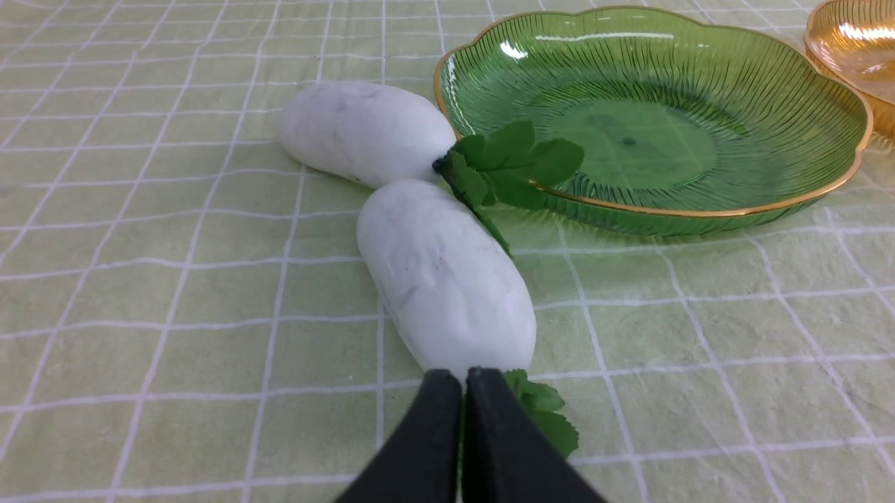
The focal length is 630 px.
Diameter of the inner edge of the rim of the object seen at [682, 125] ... 23.1 cm
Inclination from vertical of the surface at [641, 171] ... 89 deg
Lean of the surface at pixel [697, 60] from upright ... 42 deg
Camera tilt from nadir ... 48 deg
